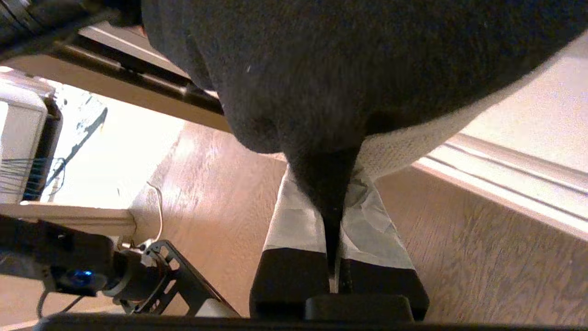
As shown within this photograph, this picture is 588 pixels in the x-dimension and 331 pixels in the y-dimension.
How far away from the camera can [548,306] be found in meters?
0.549

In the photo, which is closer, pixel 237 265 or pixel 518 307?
pixel 518 307

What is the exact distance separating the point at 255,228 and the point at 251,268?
5.53 inches

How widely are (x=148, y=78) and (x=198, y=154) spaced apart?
0.681 meters

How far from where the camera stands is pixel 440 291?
66.3 centimetres

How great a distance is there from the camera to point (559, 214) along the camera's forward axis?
52.9 centimetres

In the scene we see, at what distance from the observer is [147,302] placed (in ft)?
1.831

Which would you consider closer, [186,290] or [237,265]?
[186,290]

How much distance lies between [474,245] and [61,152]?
10.409ft

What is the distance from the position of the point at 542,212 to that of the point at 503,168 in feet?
0.333

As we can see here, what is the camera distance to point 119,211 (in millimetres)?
1724

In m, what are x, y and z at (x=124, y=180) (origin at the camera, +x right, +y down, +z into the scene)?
(-1.086, 0.088, 1.860)

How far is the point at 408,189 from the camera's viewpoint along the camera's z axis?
2.445ft

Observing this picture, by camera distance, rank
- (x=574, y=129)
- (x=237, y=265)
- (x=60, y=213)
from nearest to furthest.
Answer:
(x=574, y=129) < (x=237, y=265) < (x=60, y=213)

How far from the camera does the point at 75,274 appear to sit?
47.7cm

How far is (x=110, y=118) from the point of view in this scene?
7.138 feet

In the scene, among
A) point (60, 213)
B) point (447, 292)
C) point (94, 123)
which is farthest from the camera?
point (94, 123)

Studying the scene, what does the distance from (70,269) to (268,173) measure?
0.661 meters

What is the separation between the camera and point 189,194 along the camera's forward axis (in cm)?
137.1

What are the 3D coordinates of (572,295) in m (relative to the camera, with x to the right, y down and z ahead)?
(0.496, 0.232, 0.531)

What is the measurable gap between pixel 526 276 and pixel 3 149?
11.854 ft

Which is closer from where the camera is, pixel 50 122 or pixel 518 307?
pixel 518 307

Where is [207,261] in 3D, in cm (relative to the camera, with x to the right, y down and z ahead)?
(-36.3, 38.7, 120.8)
